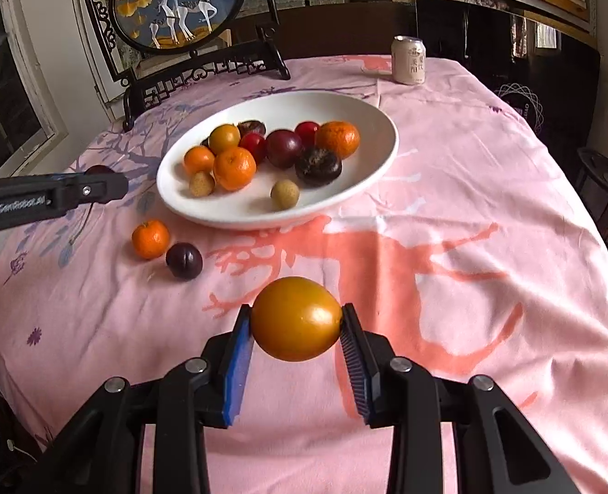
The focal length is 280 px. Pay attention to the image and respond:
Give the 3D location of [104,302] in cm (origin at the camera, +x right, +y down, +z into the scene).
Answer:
(-17.8, 5.1, 20.4)

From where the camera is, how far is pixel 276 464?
4.54 inches

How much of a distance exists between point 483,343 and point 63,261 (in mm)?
415

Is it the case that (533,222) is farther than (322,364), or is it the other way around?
(533,222)

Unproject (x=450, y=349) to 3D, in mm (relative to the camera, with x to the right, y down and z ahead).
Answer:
(89, 63, 146)

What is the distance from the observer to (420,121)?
0.322 metres

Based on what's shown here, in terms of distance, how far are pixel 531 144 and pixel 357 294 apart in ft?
1.043

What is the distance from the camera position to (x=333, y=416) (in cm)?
13.5

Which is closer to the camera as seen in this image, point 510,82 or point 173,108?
point 173,108

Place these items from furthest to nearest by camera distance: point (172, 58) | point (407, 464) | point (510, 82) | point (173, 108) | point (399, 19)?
point (510, 82)
point (172, 58)
point (399, 19)
point (173, 108)
point (407, 464)

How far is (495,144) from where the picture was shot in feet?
0.883

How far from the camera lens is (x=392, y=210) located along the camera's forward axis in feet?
0.746

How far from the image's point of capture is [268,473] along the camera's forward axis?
0.366 feet

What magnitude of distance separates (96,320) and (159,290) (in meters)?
0.072

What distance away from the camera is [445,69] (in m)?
0.482

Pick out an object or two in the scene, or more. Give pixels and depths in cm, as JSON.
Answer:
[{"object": "plate", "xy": [367, 125], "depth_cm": 29.0}, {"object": "pink tablecloth", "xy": [464, 263], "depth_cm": 18.2}, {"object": "tangerine", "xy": [151, 238], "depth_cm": 21.7}, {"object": "dark plum", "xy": [184, 260], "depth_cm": 19.5}, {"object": "drink can", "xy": [410, 59], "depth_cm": 39.2}, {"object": "yellow-orange round fruit", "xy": [296, 319], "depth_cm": 10.2}]

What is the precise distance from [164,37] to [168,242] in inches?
20.74

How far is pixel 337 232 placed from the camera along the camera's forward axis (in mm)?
223
